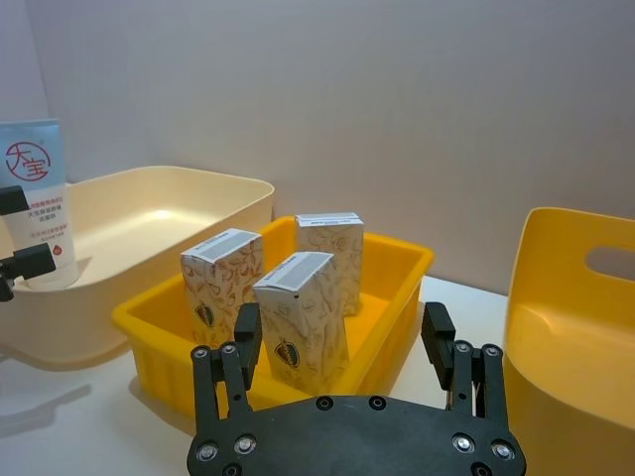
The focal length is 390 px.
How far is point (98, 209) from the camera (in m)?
0.552
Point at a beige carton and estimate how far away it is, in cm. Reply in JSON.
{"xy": [221, 268], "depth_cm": 28.9}
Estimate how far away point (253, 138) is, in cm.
55.2
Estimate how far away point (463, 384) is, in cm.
13.5
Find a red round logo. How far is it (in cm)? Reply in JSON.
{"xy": [30, 161], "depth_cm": 37.9}
